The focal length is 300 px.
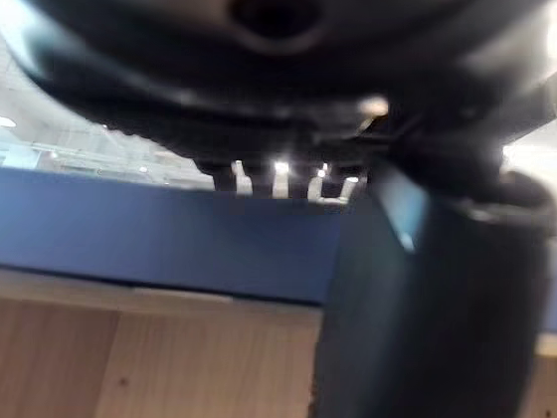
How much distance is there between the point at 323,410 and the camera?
0.061 m

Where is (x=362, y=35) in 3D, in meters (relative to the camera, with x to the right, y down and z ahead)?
(0.013, -0.026, 0.045)

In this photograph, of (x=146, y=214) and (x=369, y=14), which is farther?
(x=146, y=214)

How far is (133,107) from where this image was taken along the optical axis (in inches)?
2.17

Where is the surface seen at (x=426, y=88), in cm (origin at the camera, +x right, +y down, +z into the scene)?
(2.4, -2.0, 4.8)

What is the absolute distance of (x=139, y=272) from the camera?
0.081 meters

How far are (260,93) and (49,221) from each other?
74 millimetres

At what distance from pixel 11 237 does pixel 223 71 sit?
0.080 m

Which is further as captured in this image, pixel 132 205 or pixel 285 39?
pixel 132 205

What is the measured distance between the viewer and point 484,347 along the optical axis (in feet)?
0.135

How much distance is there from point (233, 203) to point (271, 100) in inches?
1.59

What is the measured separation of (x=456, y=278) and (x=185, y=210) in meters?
0.069

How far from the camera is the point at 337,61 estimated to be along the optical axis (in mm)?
47

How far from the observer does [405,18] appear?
0.141 ft

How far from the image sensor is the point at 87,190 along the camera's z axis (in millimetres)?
87

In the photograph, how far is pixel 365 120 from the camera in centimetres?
5.3

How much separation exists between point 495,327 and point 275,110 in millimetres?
49

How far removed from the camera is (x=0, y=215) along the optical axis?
0.283 feet

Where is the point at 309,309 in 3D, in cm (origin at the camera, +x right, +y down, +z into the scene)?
(0.8, 2.7, 7.9)

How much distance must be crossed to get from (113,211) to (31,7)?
0.169 feet
